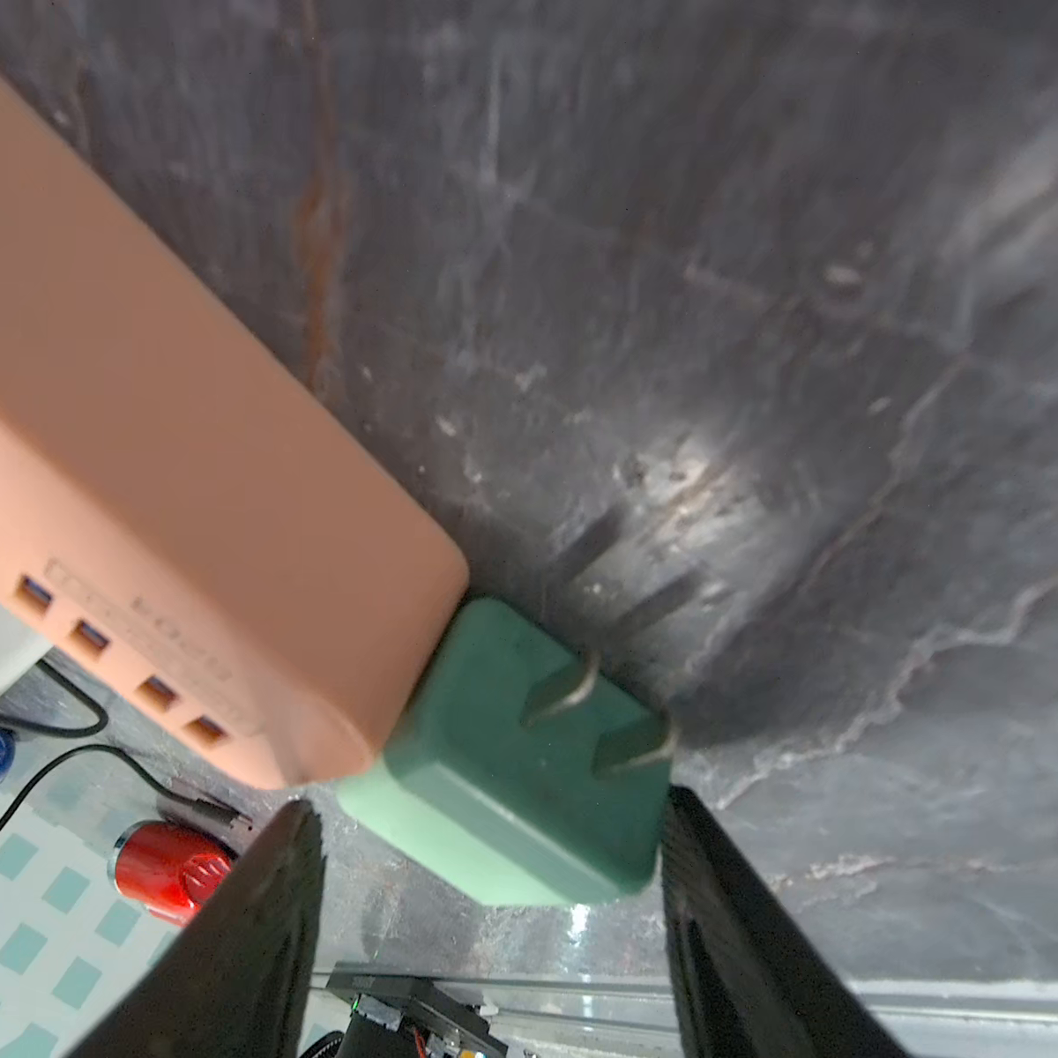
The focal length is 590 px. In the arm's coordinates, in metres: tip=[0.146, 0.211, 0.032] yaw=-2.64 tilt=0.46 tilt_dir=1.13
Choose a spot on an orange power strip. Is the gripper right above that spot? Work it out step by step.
Orange power strip: pixel (19, 413)
Going straight down, the gripper lands at: (489, 850)
Offset right in the image ≈ -0.057 m
Offset up in the image ≈ 0.065 m
Image right, in the arm's axes = (cos(yaw), sin(yaw)) = (cos(-2.64), sin(-2.64)) = (-0.877, -0.481)
Image up, in the arm's axes = (-sin(yaw), cos(yaw)) = (0.481, -0.877)
Move = offset right × image right + offset up × image up = -0.057 × (-0.877, -0.481) + 0.065 × (0.481, -0.877) = (0.081, -0.030) m
New position = tip + move = (0.146, 0.211) + (0.081, -0.030) = (0.227, 0.181) m
Distance to move = √(0.081² + (-0.030)²) = 0.086 m
Lined up (within 0.02 m)? 0.086 ≥ 0.02, so no
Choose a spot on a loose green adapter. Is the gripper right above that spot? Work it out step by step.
Loose green adapter: pixel (514, 762)
Going straight down, the gripper lands at: (489, 850)
Offset right in the image ≈ 0.002 m
Offset up in the image ≈ 0.022 m
Image right, in the arm's axes = (cos(yaw), sin(yaw)) = (cos(-2.64), sin(-2.64)) = (-0.877, -0.481)
Image up, in the arm's axes = (-sin(yaw), cos(yaw)) = (0.481, -0.877)
Move = offset right × image right + offset up × image up = 0.002 × (-0.877, -0.481) + 0.022 × (0.481, -0.877) = (0.009, -0.020) m
New position = tip + move = (0.146, 0.211) + (0.009, -0.020) = (0.155, 0.191) m
Distance to move = √(0.009² + (-0.020)²) = 0.022 m
Lined up (within 0.02 m)? 0.022 ≥ 0.02, so no
